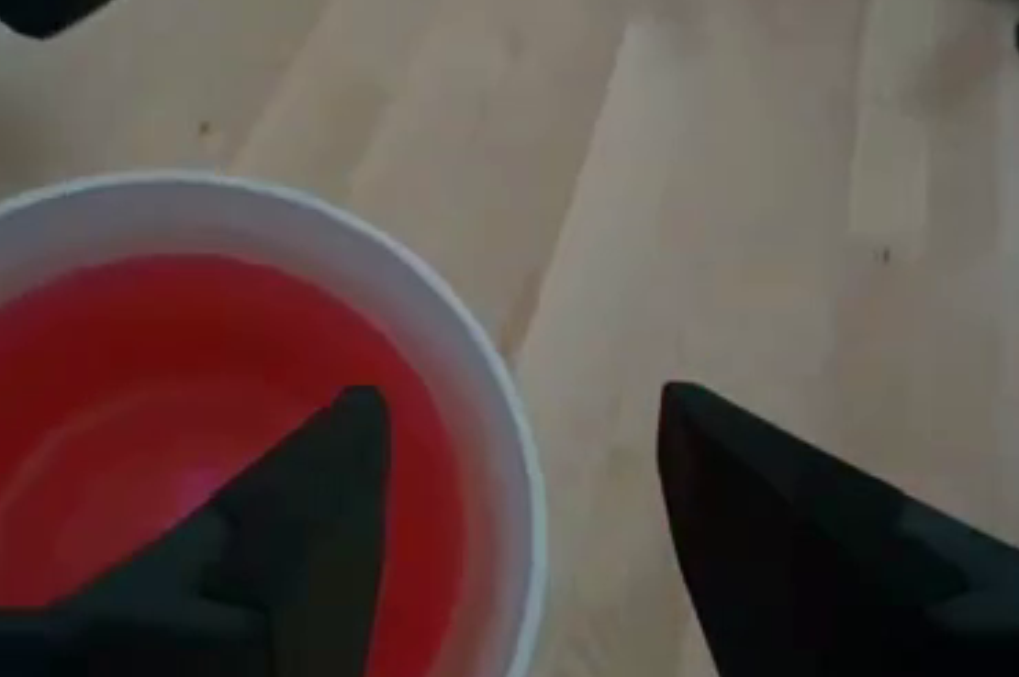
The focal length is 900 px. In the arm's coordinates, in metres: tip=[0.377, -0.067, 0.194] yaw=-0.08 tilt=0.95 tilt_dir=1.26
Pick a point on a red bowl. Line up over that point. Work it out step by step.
Red bowl: at (86, 460)
Where the gripper would land: (282, 667)
Gap right in the picture ≈ -0.062 m
Gap up in the picture ≈ 0.036 m
Picture right, in the arm's axes = (cos(yaw), sin(yaw)) = (cos(-0.08), sin(-0.08)) = (0.997, -0.080)
Picture up, in the arm's axes = (-sin(yaw), cos(yaw)) = (0.080, 0.997)
Move = gap right · picture right + gap up · picture up = -0.062 · (0.997, -0.080) + 0.036 · (0.080, 0.997) = (-0.059, 0.041) m
Goal = tip + move = (0.377, -0.067) + (-0.059, 0.041) = (0.318, -0.026) m
Distance to move = √((-0.059)² + 0.041²) = 0.072 m
Lined up before the move (within 0.02 m)? 0.072 ≥ 0.02, so no
